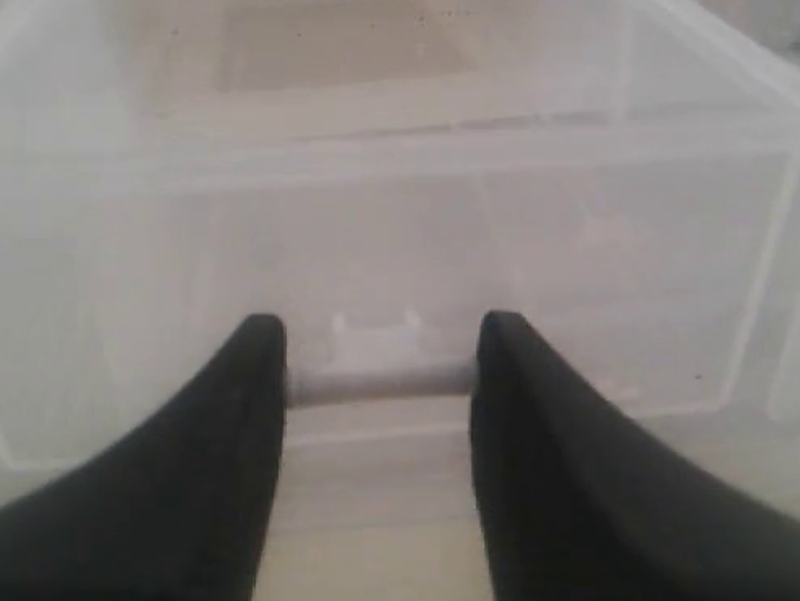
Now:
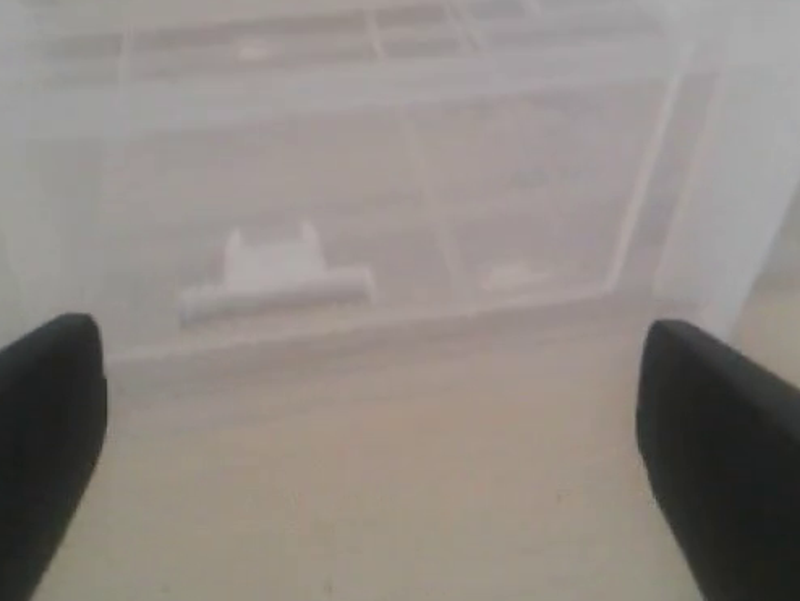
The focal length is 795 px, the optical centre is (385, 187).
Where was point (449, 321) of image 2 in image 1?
hidden
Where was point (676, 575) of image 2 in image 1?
out of view
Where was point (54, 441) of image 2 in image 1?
on the gripper
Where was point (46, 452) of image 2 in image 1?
on the gripper
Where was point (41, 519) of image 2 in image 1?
on the gripper
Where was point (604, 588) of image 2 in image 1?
out of view
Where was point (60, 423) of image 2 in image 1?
on the gripper
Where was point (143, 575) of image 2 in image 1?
out of view
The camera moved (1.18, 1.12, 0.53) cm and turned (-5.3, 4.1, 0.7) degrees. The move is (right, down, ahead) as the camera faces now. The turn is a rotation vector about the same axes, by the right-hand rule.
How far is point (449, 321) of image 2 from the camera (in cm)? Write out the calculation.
Same point in image 1: hidden, so can't triangulate
Depth ≈ 32.5 cm
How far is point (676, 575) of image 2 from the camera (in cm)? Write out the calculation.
Same point in image 1: out of view, so can't triangulate
Depth ≈ 23.8 cm
